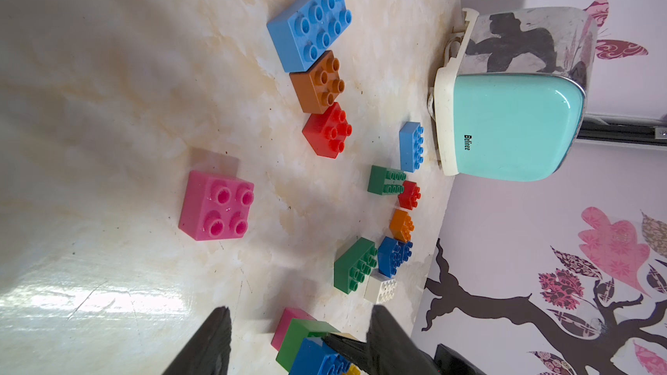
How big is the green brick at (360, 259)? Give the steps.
Actual size ≈ 6.9 cm
Edge pixels: (335, 286), (375, 244)
Size in the image = √((375 - 335)² + (286 - 244)²) = 58 px
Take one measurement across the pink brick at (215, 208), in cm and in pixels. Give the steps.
Actual size ≈ 3.5 cm
Edge pixels: (183, 202), (248, 215)
Size in the image = √((248 - 183)² + (215 - 202)²) = 66 px
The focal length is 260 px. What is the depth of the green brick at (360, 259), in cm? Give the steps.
Distance = focal length · actual size / size in the image = 260 · 6.9 / 58 = 30.9 cm
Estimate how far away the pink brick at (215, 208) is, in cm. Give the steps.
Distance = focal length · actual size / size in the image = 260 · 3.5 / 66 = 13.8 cm
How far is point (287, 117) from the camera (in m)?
0.189
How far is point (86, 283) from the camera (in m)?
0.114
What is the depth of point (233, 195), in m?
0.141
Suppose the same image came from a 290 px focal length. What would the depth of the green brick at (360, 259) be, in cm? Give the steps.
Distance = focal length · actual size / size in the image = 290 · 6.9 / 58 = 34.5 cm
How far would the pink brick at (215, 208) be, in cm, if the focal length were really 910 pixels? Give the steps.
Distance = focal length · actual size / size in the image = 910 · 3.5 / 66 = 48.3 cm
